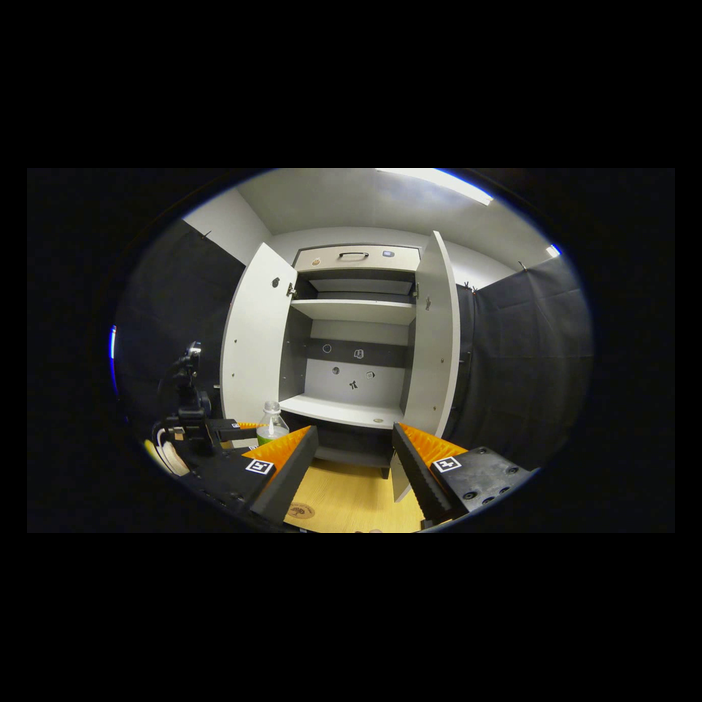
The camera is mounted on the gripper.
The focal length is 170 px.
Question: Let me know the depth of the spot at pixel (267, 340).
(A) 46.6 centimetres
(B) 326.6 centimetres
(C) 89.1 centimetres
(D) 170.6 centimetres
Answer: (A)

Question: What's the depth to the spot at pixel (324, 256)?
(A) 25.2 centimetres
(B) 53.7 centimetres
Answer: (B)

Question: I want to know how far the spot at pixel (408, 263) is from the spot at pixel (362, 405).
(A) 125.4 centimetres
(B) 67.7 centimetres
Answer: (B)

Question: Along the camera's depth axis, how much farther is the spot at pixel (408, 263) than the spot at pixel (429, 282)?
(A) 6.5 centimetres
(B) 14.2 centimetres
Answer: (B)

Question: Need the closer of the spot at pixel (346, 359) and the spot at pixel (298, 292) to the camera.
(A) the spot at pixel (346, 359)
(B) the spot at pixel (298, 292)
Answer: (B)

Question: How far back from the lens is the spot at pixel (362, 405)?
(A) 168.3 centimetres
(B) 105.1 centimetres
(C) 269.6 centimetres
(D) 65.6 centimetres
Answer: (D)

